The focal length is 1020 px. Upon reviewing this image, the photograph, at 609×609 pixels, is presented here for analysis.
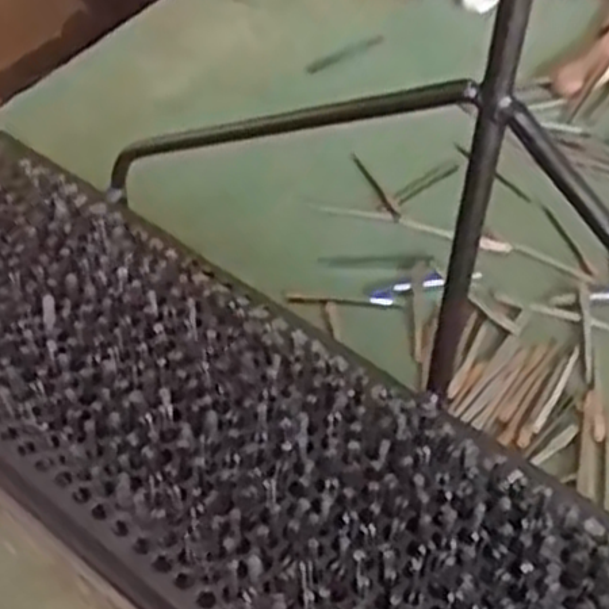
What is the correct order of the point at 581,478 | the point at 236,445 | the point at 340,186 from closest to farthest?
1. the point at 236,445
2. the point at 581,478
3. the point at 340,186

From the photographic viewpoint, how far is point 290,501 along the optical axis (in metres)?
0.40

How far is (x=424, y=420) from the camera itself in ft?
1.38

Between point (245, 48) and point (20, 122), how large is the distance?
6.79 inches

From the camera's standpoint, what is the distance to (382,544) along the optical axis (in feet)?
1.25

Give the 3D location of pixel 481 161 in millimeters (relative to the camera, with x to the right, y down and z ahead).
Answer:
(59, -47, 350)

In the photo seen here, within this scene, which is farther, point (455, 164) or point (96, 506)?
point (455, 164)

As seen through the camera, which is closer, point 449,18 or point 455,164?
point 455,164

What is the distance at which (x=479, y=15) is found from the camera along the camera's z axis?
30.53 inches

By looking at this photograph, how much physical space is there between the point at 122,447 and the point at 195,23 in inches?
17.94

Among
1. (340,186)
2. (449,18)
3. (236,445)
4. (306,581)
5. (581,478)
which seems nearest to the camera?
(306,581)

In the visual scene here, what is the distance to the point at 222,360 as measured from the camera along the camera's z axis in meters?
0.45

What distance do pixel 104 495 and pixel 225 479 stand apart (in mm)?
51

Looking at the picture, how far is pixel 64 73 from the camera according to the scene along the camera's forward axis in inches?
28.94

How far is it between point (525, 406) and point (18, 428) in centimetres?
25.5

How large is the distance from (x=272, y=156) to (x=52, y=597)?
304 mm

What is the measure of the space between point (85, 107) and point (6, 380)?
341mm

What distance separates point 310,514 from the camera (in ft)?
1.28

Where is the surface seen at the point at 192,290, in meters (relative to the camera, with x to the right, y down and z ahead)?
(-0.052, -0.006, 0.476)

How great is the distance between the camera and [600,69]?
717 millimetres

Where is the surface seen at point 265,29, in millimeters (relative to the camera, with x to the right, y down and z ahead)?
(-29, -203, 780)

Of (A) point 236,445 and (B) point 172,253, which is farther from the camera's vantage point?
(B) point 172,253

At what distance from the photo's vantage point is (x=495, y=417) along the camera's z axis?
51.7 cm
